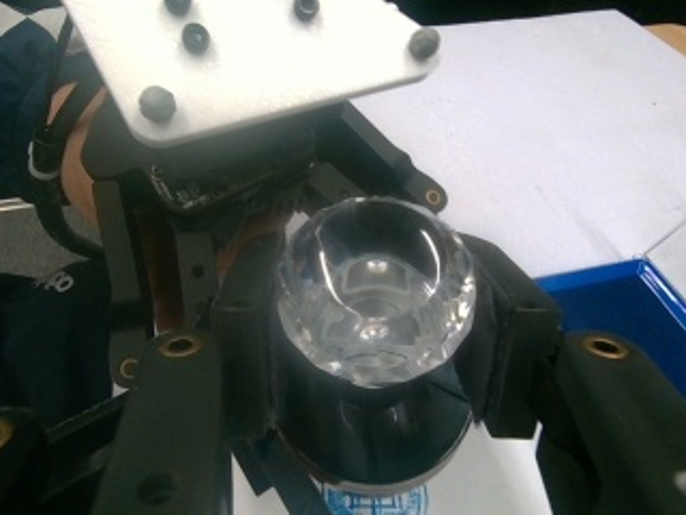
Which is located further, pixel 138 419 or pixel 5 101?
pixel 5 101

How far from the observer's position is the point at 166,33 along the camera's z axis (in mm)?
82

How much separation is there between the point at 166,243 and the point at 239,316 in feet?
0.224

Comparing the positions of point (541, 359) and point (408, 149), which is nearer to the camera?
point (541, 359)

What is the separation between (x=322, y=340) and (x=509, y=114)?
0.335 metres

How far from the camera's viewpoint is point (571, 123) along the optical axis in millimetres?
361

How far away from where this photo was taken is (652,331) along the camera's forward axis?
8.87 inches

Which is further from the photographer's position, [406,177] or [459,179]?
[459,179]

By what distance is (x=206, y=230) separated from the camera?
128mm

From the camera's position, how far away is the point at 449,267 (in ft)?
0.278

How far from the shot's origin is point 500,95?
38.0cm

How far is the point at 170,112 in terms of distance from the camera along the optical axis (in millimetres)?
82

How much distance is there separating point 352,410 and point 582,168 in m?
0.301

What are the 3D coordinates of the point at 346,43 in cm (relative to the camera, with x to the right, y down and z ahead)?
(0.1, -4.1, 8.9)

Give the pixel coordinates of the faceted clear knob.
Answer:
(371, 290)

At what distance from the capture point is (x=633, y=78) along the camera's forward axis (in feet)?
1.347

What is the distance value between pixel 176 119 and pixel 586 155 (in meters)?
0.327

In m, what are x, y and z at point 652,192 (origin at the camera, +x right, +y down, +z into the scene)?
(0.205, -0.044, 0.315)
